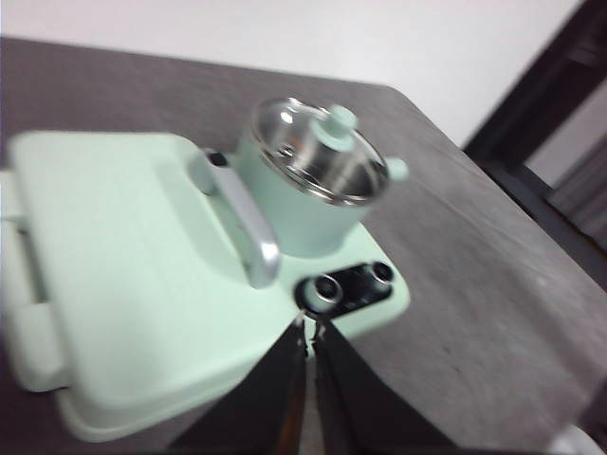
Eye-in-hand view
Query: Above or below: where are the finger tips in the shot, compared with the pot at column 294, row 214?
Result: below
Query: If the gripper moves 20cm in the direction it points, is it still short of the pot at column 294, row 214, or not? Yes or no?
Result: yes
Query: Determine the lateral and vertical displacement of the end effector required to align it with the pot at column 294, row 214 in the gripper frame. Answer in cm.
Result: left by 1.6cm; down by 5.9cm
